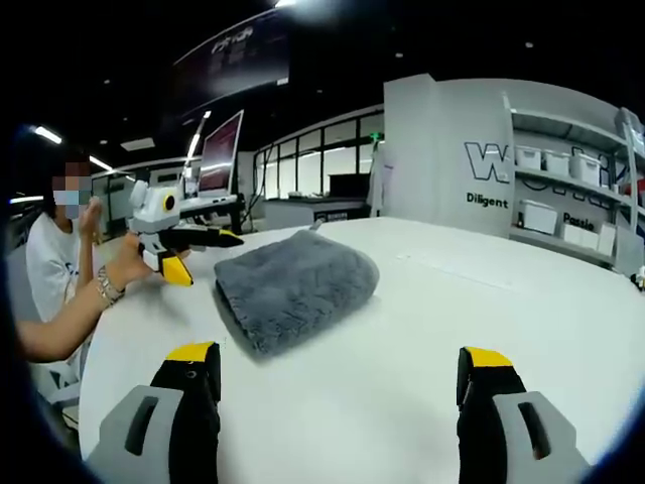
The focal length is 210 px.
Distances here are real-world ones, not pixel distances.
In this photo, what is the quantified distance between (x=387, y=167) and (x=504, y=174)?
1496mm

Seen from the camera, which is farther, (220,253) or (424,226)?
(424,226)

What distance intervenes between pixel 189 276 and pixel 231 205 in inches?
15.45

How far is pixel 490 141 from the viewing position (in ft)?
5.680

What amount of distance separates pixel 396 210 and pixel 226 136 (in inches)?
97.75

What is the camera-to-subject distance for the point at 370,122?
11.229ft

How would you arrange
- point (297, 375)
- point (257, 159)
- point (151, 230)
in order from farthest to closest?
point (257, 159)
point (151, 230)
point (297, 375)

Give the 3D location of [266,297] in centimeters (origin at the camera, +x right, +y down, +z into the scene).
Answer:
(-6.9, 4.8, 20.7)

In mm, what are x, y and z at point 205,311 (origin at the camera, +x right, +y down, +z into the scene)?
(-165, 77, 229)

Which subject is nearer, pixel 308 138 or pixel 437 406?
pixel 437 406

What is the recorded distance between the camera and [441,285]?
1.018 ft

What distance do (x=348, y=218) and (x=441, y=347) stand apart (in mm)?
2548

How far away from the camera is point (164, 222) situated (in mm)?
239

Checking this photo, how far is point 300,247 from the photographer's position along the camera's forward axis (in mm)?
298

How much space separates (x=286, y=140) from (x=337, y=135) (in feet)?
6.212

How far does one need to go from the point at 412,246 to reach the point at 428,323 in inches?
14.02

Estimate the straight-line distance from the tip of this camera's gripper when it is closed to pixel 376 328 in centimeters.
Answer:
9.8

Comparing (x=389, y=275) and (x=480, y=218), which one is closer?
(x=389, y=275)

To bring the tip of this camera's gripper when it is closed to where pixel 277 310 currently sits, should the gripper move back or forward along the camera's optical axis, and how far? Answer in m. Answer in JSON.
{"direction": "forward", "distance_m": 0.062}

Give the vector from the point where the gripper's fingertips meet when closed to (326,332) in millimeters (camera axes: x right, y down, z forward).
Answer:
(-20, 28, 81)

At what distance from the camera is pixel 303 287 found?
21.8 cm

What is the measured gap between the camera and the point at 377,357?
172 mm

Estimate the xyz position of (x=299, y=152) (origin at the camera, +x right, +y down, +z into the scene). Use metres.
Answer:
(-0.880, -2.515, 5.011)

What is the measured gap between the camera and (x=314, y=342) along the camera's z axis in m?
0.194

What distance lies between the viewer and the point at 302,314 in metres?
0.193

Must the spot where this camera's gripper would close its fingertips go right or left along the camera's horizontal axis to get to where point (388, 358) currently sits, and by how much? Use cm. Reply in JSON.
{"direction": "right", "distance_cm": 3.7}

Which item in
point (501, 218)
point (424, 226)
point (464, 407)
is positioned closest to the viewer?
point (464, 407)
